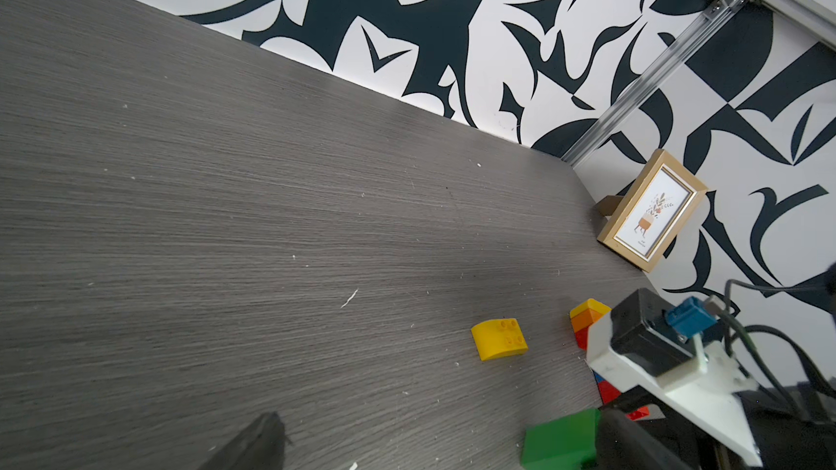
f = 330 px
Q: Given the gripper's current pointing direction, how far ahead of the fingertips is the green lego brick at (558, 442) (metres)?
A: about 0.105 metres
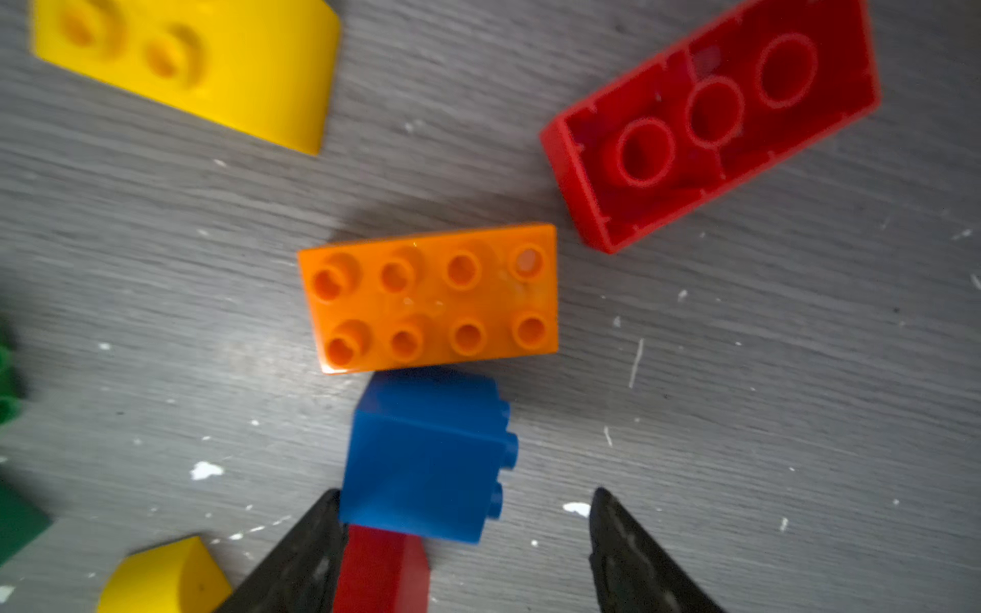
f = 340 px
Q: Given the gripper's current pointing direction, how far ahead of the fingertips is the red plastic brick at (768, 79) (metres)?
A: about 0.034 metres
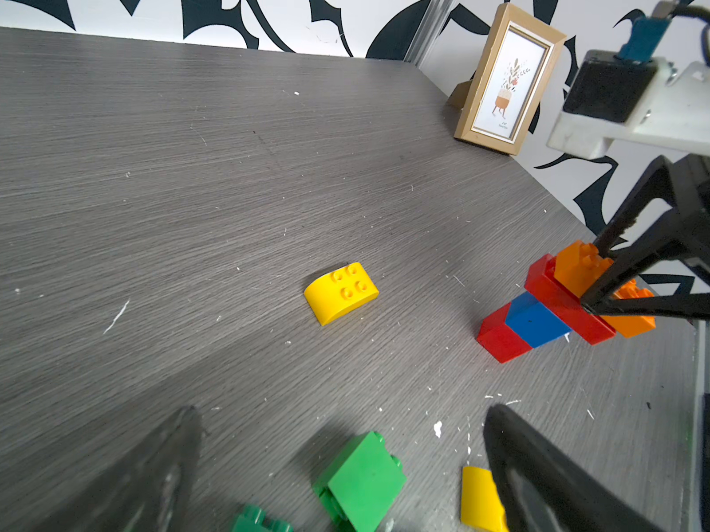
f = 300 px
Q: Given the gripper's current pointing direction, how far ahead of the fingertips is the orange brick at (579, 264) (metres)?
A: about 0.126 metres
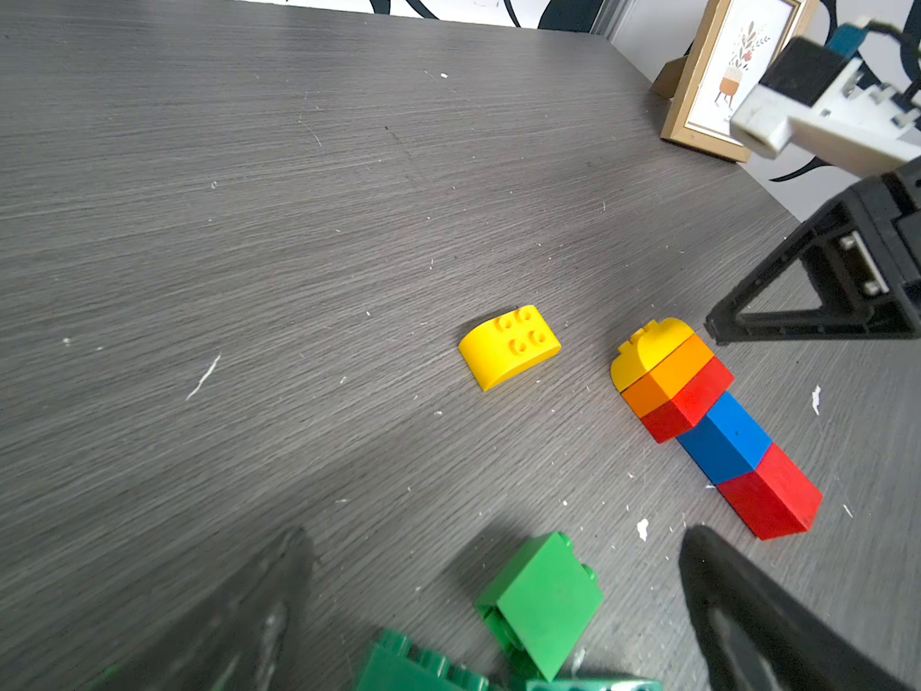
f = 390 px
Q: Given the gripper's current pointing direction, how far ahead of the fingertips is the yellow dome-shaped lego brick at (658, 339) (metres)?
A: about 0.163 metres
